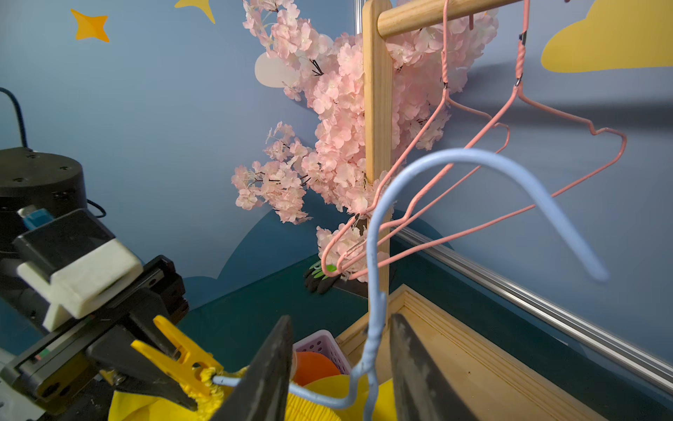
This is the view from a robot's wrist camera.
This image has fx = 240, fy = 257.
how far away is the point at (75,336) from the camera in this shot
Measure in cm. 15.9
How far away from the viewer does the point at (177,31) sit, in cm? 51.6
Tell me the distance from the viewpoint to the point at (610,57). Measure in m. 0.357
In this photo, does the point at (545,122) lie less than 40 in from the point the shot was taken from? yes
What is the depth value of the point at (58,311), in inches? 5.6
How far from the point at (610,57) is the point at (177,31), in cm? 79.7
